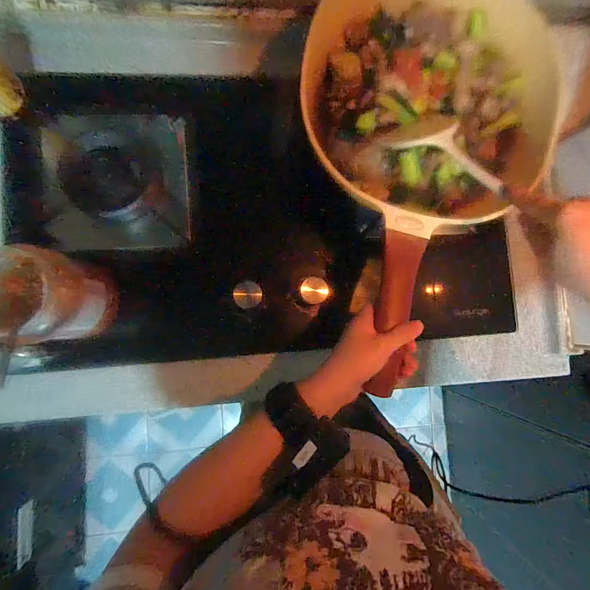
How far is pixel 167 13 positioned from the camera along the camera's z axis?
1.729 ft

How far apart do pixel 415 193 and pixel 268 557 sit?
426 millimetres

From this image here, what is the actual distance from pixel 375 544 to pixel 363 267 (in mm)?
364

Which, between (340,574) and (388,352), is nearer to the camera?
(340,574)

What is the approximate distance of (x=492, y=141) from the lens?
45.8 cm

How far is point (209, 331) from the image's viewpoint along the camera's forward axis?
537 millimetres

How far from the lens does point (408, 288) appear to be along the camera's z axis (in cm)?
38.8

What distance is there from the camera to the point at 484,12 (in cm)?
43.8

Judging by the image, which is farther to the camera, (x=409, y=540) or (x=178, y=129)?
(x=178, y=129)

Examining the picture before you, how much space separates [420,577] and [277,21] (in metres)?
0.684

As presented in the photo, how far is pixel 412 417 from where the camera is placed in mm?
1254

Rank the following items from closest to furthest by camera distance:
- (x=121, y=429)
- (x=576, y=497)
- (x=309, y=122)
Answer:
(x=309, y=122) → (x=576, y=497) → (x=121, y=429)

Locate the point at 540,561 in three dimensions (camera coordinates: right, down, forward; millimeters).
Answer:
(547, 592, 773)

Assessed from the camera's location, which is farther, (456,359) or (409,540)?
(456,359)

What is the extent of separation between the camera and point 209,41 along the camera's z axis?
544 mm

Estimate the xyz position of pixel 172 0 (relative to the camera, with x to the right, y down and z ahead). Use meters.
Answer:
(-0.177, -0.428, 0.518)

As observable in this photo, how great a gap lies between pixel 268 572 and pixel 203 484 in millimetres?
120

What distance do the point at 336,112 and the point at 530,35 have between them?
257mm

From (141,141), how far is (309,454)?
0.469m

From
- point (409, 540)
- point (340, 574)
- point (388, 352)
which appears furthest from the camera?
point (388, 352)

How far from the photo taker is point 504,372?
1.845 ft

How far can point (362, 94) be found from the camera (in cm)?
46.5

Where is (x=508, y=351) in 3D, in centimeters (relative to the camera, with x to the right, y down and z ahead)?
(34.8, 9.2, 56.6)
